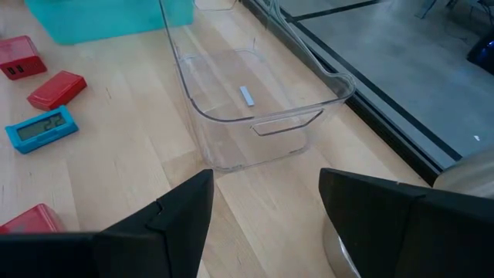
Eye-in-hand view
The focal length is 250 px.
Tell me how the hand must move, in its own frame, to be at the red block. Reply in plain English.
Measured from the fingertips in the gripper frame, the red block lies 260 mm left, 1 mm up and 232 mm forward.
Can you see if the teal clock is left of the fingertips? Answer yes or no.
yes
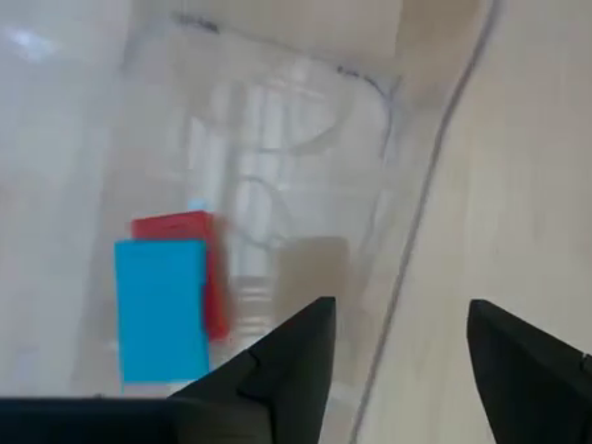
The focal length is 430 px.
Can you see if the light-blue block at pixel (161, 308) is left of the fingertips? Answer yes or no.
yes
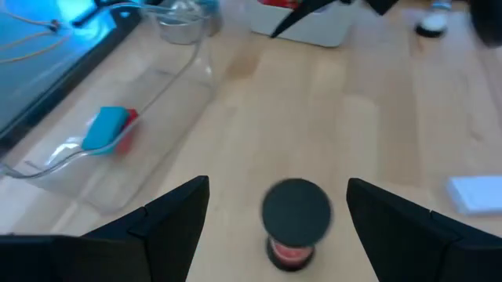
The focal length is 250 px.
Can you see if the timer is left of the fingertips? Answer yes or no.
no
